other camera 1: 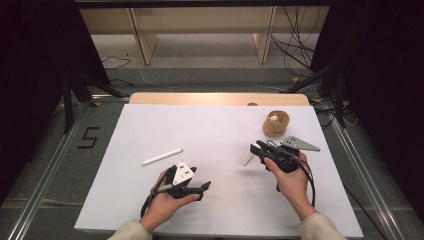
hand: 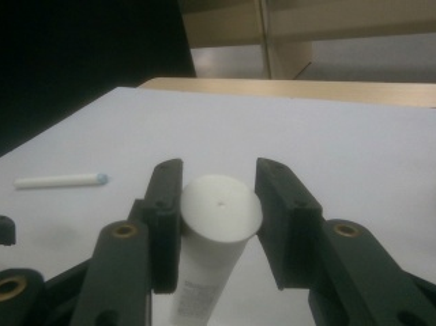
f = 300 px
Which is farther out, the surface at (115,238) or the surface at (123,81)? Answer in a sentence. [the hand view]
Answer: Of the two, the surface at (115,238) and the surface at (123,81), the farther is the surface at (123,81).
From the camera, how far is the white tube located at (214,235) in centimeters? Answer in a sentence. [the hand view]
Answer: The depth of the white tube located at (214,235) is 8.2 cm.
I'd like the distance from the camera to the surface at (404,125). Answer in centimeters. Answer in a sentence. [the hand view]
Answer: The z-distance from the camera to the surface at (404,125) is 30.1 cm.
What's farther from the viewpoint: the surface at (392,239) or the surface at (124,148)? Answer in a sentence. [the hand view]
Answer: Ranking the surface at (392,239) and the surface at (124,148) by depth, the farther comes out as the surface at (124,148).
